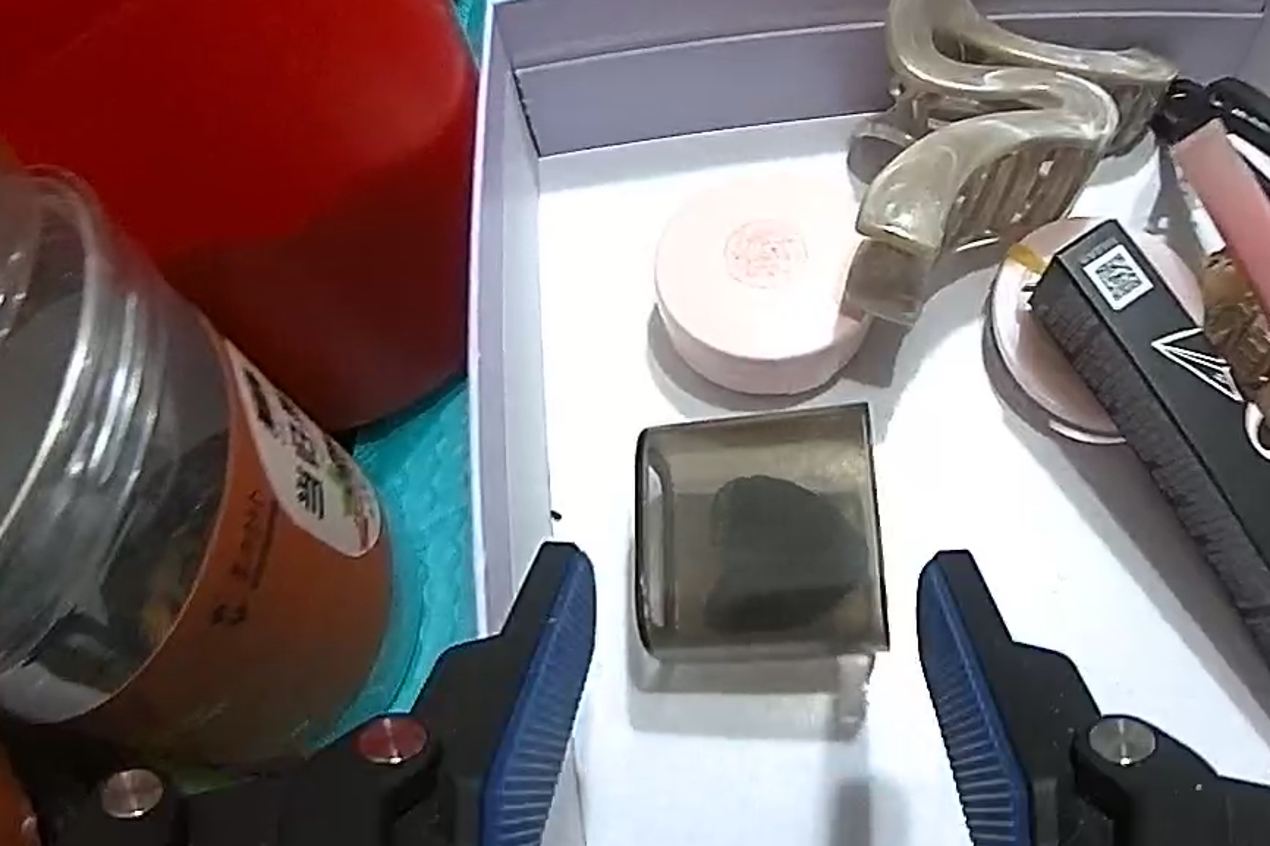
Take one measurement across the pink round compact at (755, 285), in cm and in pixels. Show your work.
True span ≈ 4.1 cm
Endpoints: (656, 294), (845, 278)
Apparent span = √((845 − 656)² + (294 − 278)²) = 190 px
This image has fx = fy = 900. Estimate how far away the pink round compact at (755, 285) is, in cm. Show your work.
Distance from the camera = focal length × true span / apparent span = 900 × 4.1 / 190 = 19.4 cm
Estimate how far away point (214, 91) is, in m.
0.121
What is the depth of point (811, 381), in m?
0.195
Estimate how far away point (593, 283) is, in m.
0.219
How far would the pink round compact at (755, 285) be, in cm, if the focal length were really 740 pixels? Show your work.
Distance from the camera = focal length × true span / apparent span = 740 × 4.1 / 190 = 16.0 cm
